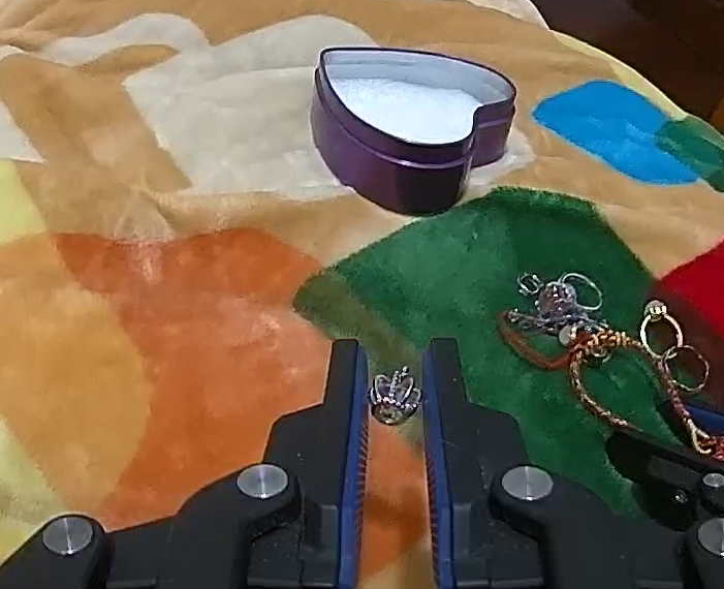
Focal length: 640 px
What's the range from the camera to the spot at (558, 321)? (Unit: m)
Around 0.240 m

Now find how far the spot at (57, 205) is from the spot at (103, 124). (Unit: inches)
Around 3.3 in

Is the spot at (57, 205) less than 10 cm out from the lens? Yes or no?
No

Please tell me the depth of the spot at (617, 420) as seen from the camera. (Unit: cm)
Around 21.0 cm

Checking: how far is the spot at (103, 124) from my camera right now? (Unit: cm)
Around 27.1 cm

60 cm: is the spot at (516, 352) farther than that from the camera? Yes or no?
No

